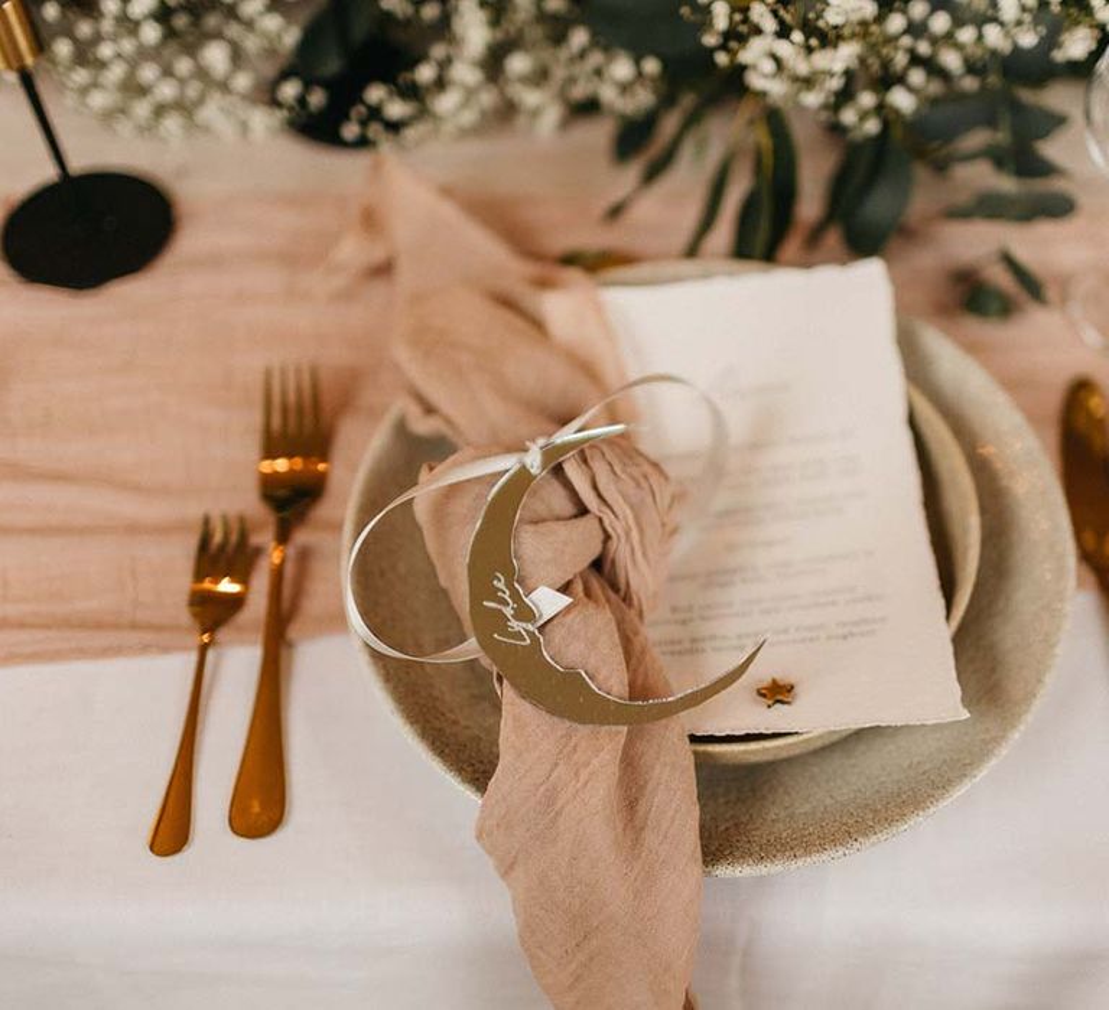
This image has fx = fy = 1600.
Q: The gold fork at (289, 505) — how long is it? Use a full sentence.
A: The estimate for the length of the gold fork at (289, 505) is 19.9 cm.
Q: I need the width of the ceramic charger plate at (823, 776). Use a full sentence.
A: The ceramic charger plate at (823, 776) is approximately 25.4 cm in width.
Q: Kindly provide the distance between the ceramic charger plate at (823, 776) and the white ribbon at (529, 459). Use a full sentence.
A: Between the ceramic charger plate at (823, 776) and the white ribbon at (529, 459), the distance is 15.8 cm.
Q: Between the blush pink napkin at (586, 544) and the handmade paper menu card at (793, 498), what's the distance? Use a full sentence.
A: The distance separating the blush pink napkin at (586, 544) and the handmade paper menu card at (793, 498) is roughly 12.4 cm.
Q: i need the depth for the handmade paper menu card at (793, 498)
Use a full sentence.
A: From the lens, the handmade paper menu card at (793, 498) is about 64.6 cm away.
